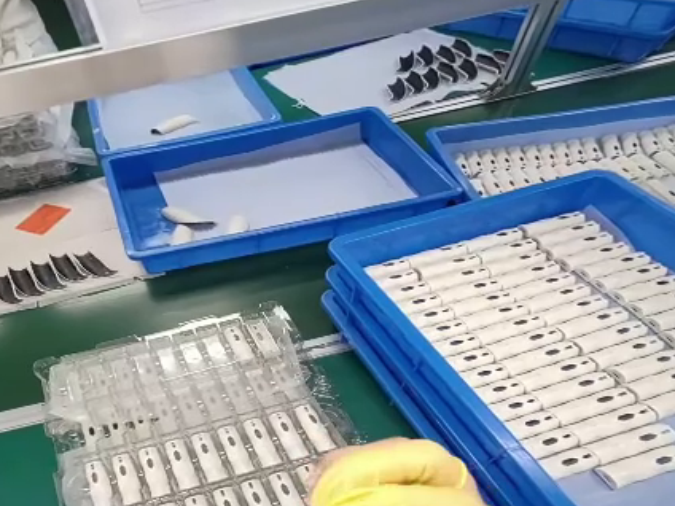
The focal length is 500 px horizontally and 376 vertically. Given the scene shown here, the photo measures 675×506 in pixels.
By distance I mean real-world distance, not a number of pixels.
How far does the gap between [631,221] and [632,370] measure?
10.24 inches

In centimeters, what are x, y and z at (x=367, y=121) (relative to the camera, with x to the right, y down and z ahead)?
(4.6, -33.9, 116.0)

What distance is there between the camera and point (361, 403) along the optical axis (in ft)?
2.158

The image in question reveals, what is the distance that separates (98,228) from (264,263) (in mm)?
335

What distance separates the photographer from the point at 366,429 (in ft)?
2.071

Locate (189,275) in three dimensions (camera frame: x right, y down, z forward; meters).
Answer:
(-0.264, 0.049, 0.887)

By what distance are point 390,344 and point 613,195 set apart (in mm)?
371

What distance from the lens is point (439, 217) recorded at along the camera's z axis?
27.60 inches

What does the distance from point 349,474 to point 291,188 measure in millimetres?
940

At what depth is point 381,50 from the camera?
56.84 inches

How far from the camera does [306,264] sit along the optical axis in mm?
935

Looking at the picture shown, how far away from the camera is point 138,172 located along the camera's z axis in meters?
1.042

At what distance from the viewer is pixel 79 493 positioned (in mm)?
470

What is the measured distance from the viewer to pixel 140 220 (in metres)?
0.950

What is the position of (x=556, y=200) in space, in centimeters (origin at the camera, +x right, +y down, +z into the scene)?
(27.0, -7.9, 76.4)

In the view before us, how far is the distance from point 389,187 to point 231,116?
46.8 cm

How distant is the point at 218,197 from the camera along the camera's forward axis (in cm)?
100.0
